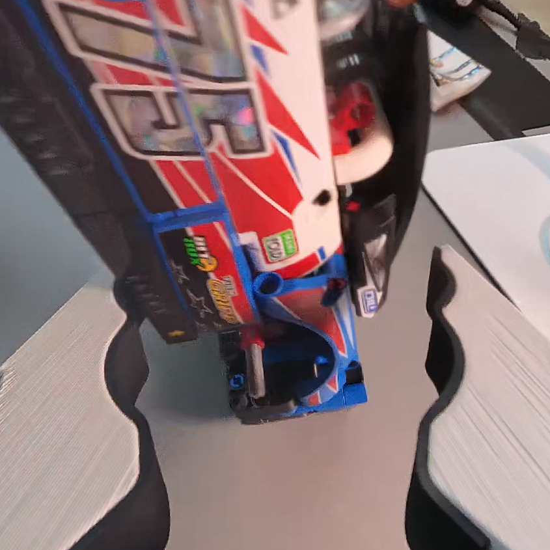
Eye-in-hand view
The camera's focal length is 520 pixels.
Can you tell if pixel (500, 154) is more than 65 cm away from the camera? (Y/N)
N
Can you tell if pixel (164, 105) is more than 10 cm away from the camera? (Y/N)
N
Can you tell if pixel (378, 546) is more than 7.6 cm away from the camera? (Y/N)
Y
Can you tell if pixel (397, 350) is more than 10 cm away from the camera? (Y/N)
Y
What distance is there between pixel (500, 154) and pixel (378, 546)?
Approximately 27.0 cm
